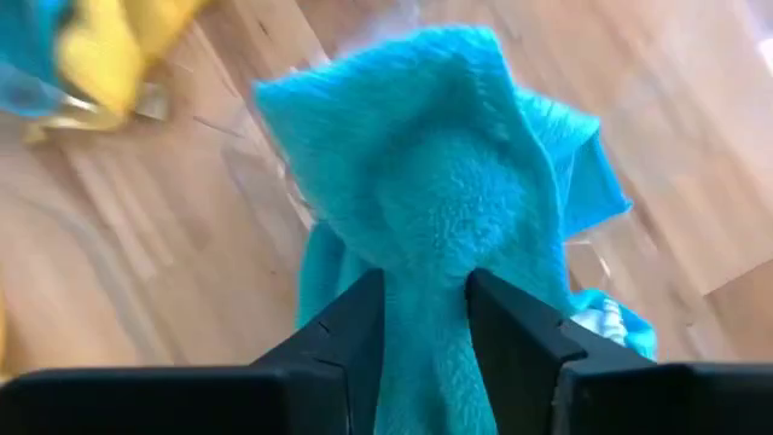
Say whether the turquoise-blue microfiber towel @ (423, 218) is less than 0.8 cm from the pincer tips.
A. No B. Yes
A.
